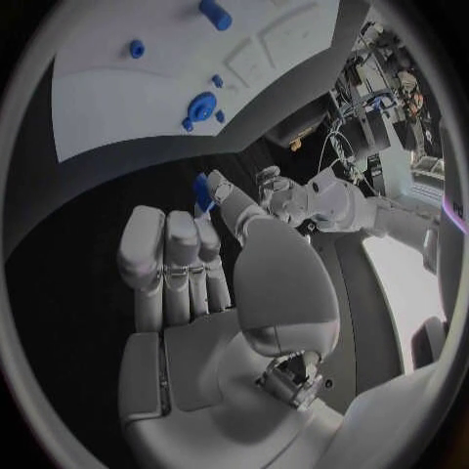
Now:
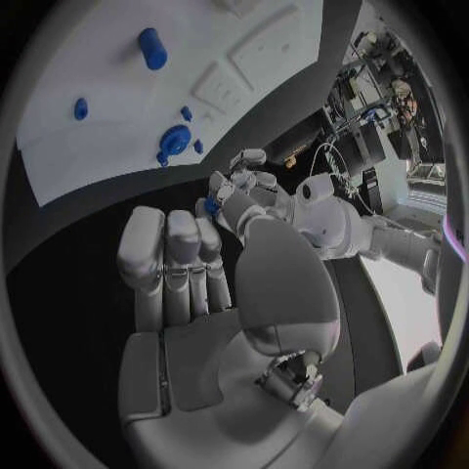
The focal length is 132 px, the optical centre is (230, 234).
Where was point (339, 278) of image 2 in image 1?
[342, 263]
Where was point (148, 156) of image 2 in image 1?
[175, 120]
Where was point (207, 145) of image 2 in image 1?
[228, 115]
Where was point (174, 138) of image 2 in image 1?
[202, 104]
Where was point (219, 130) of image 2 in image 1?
[239, 102]
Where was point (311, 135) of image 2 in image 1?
[317, 118]
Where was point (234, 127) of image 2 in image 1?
[251, 102]
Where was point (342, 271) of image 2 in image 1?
[345, 255]
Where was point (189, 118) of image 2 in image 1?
[220, 85]
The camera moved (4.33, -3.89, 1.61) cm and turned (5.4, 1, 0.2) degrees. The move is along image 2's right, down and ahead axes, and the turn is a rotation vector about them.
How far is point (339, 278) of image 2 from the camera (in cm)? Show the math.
Match in image 1: (342, 263)
Lens distortion: too large to triangulate
Estimated depth ≈ 156.9 cm
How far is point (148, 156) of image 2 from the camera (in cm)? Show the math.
Match in image 1: (175, 120)
Lens distortion: too large to triangulate
Estimated depth ≈ 19.9 cm
